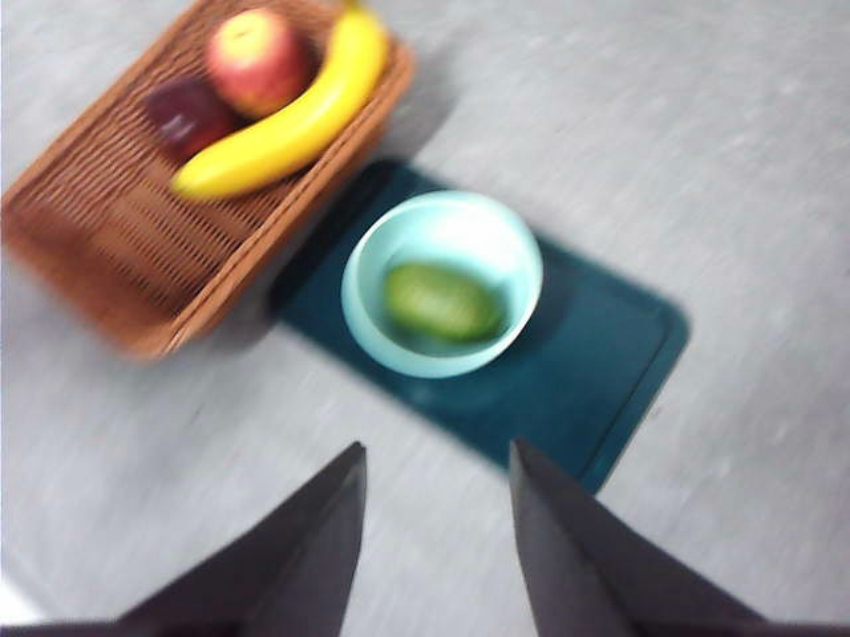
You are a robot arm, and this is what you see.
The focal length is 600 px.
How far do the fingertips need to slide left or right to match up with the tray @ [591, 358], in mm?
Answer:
Approximately 104 mm right.
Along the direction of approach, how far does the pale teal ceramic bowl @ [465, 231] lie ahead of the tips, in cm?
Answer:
About 29.5 cm.
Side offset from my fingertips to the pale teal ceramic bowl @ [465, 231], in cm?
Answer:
Should be 2.0 cm right.
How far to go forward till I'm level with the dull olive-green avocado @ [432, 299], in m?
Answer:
It's 0.245 m.
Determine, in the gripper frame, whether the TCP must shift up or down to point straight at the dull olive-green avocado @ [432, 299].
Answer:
It's down in the gripper's frame.
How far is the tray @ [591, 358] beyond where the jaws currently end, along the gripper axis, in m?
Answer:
The tray @ [591, 358] is 0.257 m ahead.
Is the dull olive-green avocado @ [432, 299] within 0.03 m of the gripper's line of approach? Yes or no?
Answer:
no
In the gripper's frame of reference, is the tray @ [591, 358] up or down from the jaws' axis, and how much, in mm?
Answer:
Move the gripper 99 mm down.
